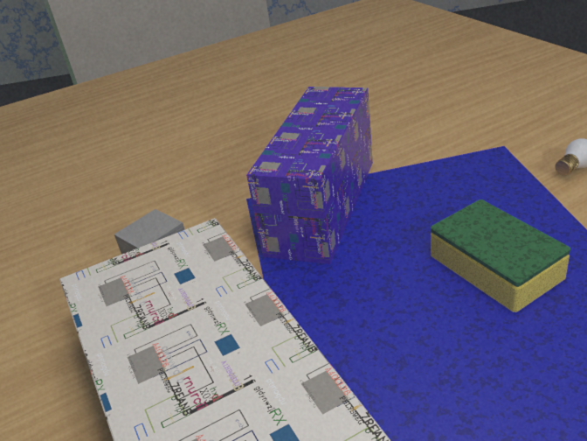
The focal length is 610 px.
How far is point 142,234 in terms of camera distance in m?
0.52

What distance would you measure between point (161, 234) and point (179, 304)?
102 millimetres

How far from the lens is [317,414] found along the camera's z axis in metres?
0.34

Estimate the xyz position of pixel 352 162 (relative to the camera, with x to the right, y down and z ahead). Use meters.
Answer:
(0.057, -0.056, 0.586)

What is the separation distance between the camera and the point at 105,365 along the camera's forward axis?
0.39 m

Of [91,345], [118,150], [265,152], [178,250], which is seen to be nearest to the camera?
[91,345]

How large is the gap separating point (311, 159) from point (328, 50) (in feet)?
1.66

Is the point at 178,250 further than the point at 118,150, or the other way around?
the point at 118,150

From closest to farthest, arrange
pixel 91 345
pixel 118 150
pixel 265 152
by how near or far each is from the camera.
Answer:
1. pixel 91 345
2. pixel 265 152
3. pixel 118 150

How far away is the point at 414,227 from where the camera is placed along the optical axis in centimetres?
56.9

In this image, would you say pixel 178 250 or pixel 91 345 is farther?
pixel 178 250

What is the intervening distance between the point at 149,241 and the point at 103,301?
0.08 meters

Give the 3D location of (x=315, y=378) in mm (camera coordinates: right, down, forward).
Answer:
(13, 92, 358)

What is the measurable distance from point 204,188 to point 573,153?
385mm

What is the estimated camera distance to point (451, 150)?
26.67 inches

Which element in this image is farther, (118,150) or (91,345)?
(118,150)

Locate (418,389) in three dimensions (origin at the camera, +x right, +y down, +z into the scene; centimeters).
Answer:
(8.7, 11.7, 42.1)

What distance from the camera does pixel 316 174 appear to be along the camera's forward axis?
497 mm

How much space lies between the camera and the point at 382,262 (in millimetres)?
536

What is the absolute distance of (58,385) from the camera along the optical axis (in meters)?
0.47

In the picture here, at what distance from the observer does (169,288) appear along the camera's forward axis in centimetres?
44.2

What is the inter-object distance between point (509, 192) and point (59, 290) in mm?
435

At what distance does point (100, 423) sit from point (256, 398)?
14.9 centimetres
